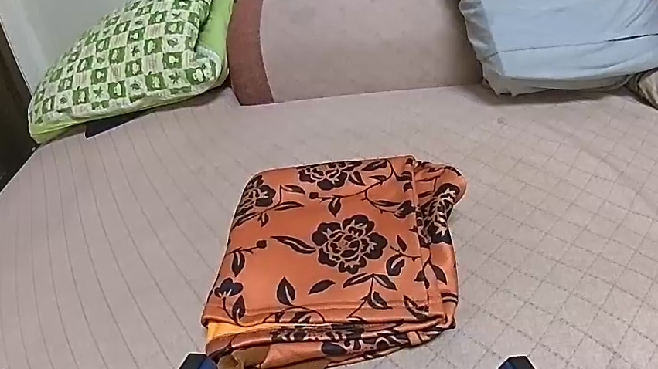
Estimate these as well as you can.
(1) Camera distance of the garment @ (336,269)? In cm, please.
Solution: Roughly 45 cm.
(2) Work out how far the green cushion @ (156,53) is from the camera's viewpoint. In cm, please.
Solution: Its depth is about 83 cm.
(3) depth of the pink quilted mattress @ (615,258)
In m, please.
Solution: Around 0.44 m.
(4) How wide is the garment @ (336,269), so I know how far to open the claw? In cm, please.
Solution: It measures about 23 cm.
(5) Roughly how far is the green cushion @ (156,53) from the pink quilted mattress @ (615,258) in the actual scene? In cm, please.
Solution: About 86 cm apart.
